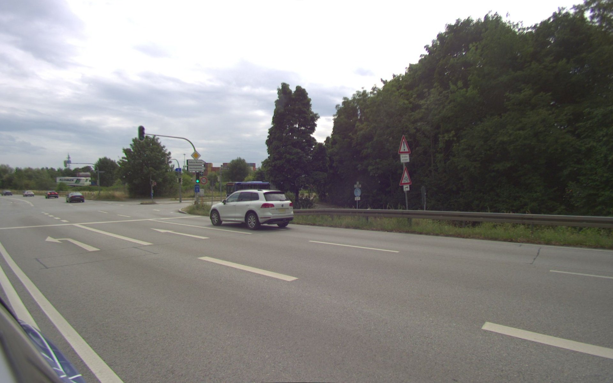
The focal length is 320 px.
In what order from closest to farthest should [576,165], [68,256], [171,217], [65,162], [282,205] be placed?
[68,256], [282,205], [576,165], [171,217], [65,162]

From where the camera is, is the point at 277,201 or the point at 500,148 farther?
the point at 500,148

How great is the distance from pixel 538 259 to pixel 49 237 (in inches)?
603

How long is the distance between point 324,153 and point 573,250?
21.6 meters

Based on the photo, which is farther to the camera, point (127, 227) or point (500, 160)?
point (500, 160)

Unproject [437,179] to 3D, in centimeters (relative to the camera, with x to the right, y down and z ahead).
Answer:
(952, -76, 2238)

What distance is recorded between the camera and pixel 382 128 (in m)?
25.7

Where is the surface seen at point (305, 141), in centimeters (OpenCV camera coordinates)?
(35, -415, 2792)

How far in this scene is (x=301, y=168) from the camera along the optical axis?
89.3 feet

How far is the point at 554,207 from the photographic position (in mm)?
17715

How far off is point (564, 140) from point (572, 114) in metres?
5.65

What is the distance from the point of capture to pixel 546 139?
17425mm

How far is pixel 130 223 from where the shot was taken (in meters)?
17.9

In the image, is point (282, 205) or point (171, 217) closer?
point (282, 205)

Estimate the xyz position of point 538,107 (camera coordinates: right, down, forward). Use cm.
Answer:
(1377, -472, 1856)

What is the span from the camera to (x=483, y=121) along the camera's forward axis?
22925 mm

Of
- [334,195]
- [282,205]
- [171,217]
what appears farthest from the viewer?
[334,195]

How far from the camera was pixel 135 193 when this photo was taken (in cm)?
5568

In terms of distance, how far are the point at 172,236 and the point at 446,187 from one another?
18.4 meters

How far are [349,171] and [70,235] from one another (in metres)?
22.8

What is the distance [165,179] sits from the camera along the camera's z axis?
54.4m

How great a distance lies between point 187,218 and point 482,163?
1953 cm

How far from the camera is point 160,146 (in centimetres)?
5485
